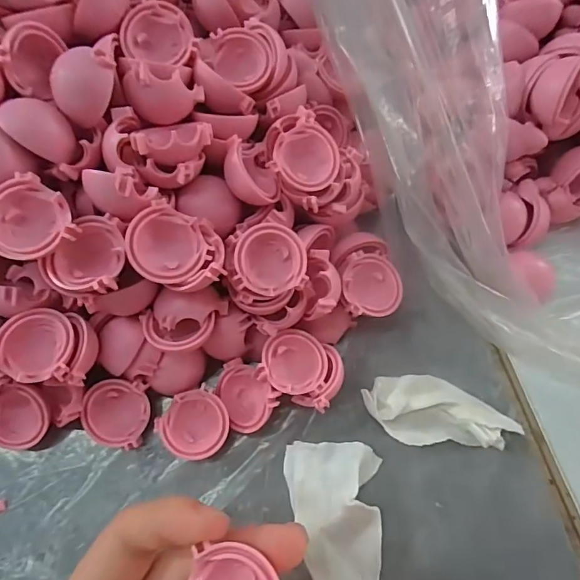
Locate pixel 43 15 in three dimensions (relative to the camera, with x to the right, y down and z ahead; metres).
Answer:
(-0.097, -0.108, 0.172)

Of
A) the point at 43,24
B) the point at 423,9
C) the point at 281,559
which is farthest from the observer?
the point at 423,9

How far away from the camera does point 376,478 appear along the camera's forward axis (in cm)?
20.0

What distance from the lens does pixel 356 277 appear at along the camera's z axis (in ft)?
0.686

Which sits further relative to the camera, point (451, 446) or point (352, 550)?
point (451, 446)

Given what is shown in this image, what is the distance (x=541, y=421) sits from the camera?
0.688ft

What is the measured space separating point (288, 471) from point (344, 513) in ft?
0.097

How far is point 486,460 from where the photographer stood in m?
0.203

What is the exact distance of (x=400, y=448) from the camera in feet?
0.667

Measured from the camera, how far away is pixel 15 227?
0.163 m

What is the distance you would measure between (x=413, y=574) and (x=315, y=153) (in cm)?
18.8

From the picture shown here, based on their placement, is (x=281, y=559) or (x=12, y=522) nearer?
(x=281, y=559)

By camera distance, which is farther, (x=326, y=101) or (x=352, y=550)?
(x=326, y=101)

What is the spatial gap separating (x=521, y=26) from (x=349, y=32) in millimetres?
81

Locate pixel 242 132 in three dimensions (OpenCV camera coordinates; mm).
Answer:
(-21, -71, 197)

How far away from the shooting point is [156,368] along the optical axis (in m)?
0.193

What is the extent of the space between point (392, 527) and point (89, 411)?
0.469 ft

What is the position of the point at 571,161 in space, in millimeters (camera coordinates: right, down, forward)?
(143, -65, 224)

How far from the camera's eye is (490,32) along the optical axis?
19.7cm

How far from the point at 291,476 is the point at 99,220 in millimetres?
134

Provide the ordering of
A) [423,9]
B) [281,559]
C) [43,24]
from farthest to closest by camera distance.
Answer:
[423,9] → [43,24] → [281,559]

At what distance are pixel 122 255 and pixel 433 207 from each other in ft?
0.452

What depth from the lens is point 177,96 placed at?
181 millimetres
